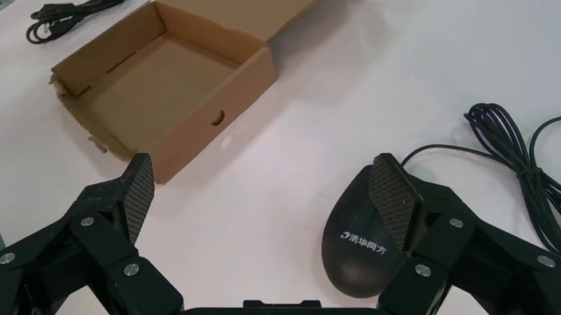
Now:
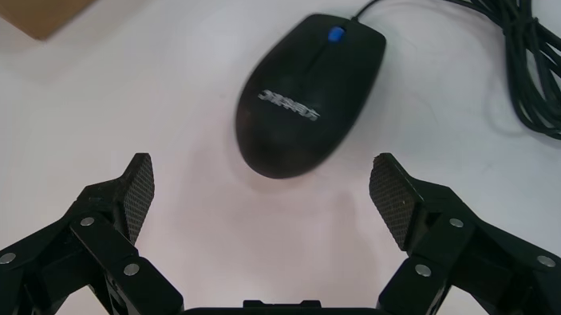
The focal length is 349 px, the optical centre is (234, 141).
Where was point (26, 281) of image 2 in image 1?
on the gripper
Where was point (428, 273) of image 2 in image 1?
on the gripper
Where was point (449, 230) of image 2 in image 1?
on the gripper
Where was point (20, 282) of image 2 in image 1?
on the gripper
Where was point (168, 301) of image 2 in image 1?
on the gripper
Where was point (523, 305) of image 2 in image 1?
on the gripper
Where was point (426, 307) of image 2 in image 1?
on the gripper
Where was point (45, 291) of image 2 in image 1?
on the gripper
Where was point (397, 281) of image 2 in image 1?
on the gripper
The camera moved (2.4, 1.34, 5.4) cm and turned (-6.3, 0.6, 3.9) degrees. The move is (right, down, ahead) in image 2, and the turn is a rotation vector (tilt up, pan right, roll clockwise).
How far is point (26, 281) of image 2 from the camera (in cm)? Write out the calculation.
Same point in image 1: it moves with the camera, so can't triangulate
Depth by eye ≈ 8.3 cm
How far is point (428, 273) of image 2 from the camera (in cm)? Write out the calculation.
Same point in image 1: it moves with the camera, so can't triangulate
Depth by eye ≈ 7.7 cm
